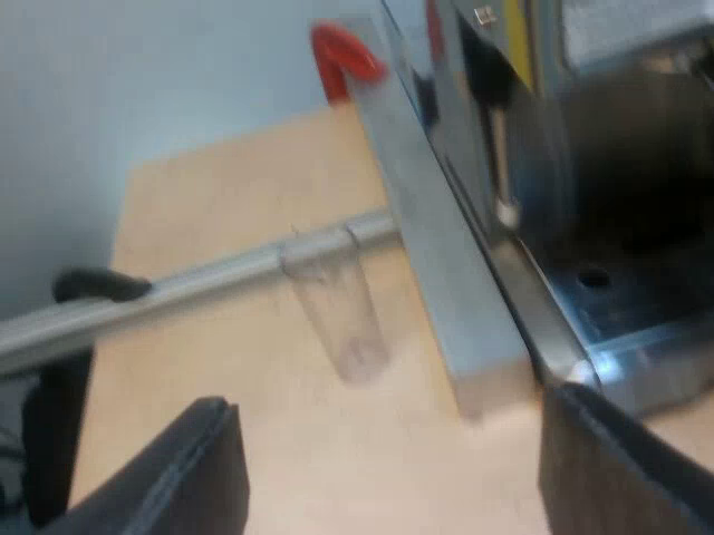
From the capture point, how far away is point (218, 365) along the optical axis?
55.2 centimetres

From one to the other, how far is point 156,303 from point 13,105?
1.422 feet

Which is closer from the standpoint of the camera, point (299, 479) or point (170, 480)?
point (170, 480)

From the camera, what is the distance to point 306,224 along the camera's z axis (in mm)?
658

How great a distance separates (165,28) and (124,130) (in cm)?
14.8

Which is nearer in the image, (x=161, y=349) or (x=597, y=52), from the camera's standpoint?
(x=597, y=52)

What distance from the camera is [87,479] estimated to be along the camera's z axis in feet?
1.643

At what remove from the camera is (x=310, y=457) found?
1.534 ft

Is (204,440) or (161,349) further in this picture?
(161,349)

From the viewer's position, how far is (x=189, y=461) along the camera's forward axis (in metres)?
0.093

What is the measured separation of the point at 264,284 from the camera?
608mm

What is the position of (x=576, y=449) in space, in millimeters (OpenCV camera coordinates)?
(31, 24, 99)

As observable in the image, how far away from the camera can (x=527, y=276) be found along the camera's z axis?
462 millimetres

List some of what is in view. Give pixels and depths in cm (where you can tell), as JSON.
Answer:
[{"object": "long metal block", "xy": [446, 279], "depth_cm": 48.6}, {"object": "clear measuring glass", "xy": [340, 318]}, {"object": "espresso machine", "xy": [536, 134], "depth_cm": 43.5}]

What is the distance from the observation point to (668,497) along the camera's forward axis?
79 mm

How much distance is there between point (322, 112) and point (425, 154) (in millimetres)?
248

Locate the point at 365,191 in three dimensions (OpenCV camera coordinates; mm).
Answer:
(-1, -94, 675)

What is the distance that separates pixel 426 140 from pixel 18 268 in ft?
2.196
